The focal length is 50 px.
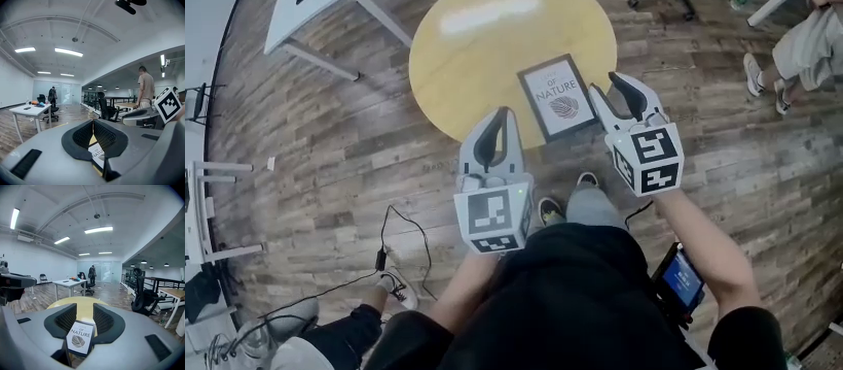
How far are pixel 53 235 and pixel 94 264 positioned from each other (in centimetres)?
491.1

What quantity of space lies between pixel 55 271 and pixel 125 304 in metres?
5.353

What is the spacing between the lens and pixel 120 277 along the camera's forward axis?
18.473 ft

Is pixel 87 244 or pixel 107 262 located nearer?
pixel 87 244

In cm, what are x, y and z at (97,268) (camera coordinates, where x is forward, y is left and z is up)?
(626.6, -61.1, 101.9)

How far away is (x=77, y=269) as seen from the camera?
6916mm

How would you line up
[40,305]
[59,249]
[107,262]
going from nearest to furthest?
1. [40,305]
2. [59,249]
3. [107,262]

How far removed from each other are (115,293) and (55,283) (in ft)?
9.418

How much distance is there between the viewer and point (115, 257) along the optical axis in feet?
18.669

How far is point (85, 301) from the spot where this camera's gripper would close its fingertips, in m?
0.555

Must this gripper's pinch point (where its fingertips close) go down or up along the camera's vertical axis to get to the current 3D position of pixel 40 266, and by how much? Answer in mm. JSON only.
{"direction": "up", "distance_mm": 860}

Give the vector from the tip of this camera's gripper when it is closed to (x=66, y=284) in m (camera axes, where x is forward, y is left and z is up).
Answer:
(0.968, 0.534, -0.109)

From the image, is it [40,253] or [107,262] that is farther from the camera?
[107,262]

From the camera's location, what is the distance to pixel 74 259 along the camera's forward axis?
660.2 cm

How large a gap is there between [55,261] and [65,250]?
1536mm

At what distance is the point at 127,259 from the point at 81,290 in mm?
4115

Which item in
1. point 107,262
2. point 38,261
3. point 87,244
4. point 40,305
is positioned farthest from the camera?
point 107,262

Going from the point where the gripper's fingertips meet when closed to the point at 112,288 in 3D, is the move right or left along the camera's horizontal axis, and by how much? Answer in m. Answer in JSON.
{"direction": "right", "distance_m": 1.434}

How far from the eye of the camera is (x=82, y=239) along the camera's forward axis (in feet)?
12.781

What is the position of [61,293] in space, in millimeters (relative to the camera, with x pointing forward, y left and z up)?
(2287, 1490, -764)

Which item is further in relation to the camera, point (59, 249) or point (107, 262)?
point (107, 262)

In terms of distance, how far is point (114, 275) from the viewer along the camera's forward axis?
579.4 centimetres

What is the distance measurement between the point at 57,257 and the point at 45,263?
137.2 centimetres

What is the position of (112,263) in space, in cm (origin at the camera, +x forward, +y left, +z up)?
(581.0, -221.8, 155.0)

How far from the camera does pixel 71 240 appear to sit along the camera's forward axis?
13.029ft

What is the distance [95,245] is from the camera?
5072 mm

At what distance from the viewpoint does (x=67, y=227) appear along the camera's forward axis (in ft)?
7.579
